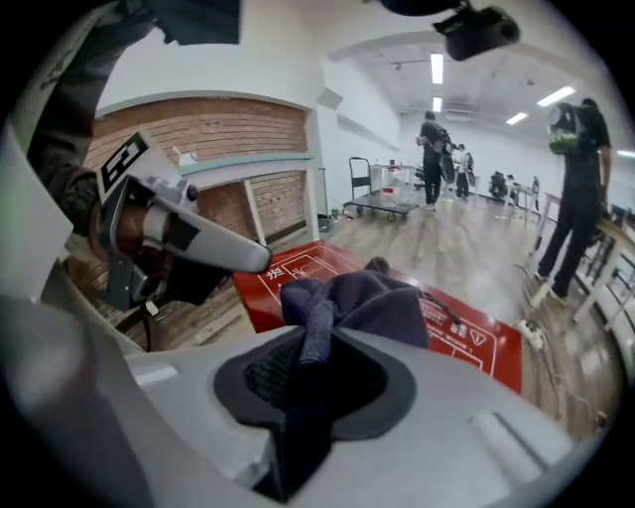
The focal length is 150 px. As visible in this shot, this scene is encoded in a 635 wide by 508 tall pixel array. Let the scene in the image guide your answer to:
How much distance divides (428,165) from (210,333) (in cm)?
337.5

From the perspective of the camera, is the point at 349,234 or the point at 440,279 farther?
the point at 349,234

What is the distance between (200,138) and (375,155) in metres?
3.71

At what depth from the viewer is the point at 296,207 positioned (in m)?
1.80

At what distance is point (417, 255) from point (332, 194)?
4.152ft

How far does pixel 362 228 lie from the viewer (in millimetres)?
1719

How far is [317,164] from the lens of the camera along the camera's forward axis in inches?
66.48

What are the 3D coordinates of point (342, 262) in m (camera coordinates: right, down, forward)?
(0.040, 0.016, 0.240)

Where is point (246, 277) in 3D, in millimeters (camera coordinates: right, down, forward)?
(-104, 36, 203)

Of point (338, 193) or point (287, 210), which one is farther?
point (338, 193)

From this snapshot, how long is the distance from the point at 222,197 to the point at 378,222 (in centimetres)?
175.8

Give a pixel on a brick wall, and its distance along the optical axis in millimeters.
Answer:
(213, 134), 855 millimeters

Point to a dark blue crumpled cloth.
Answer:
(369, 303)

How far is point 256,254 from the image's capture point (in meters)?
0.12

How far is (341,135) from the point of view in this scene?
2.07 m

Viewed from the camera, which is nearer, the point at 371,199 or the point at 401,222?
the point at 401,222

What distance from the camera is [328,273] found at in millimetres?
215

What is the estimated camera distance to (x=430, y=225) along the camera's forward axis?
1661mm

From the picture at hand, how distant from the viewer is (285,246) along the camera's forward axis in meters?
1.54
